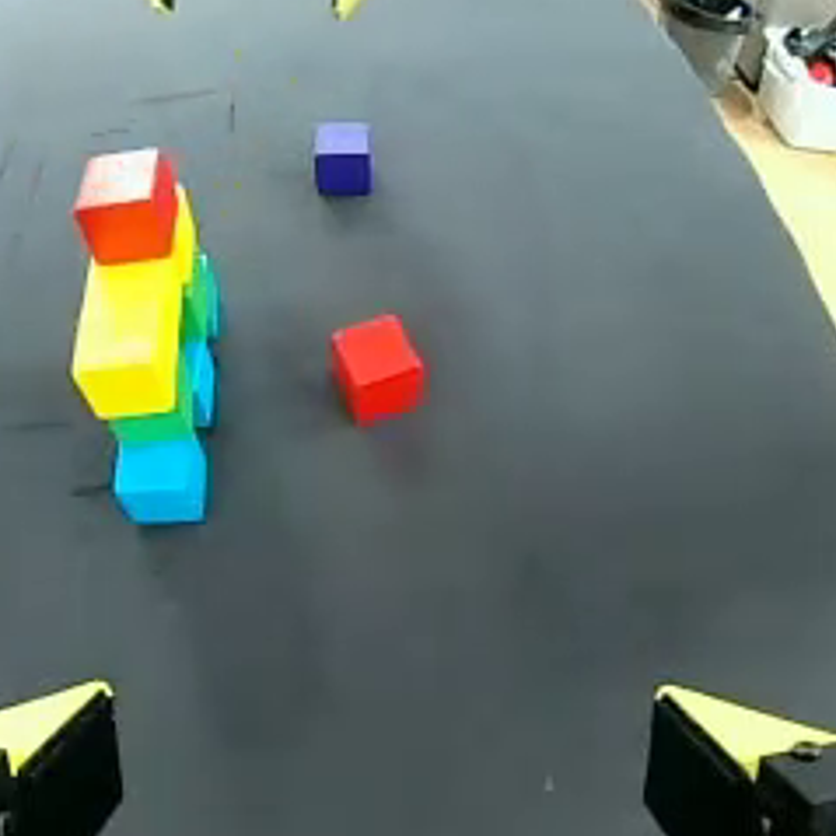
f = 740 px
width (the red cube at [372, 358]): 35mm
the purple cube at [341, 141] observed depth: 385mm
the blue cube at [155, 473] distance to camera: 279mm
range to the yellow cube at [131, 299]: 248mm
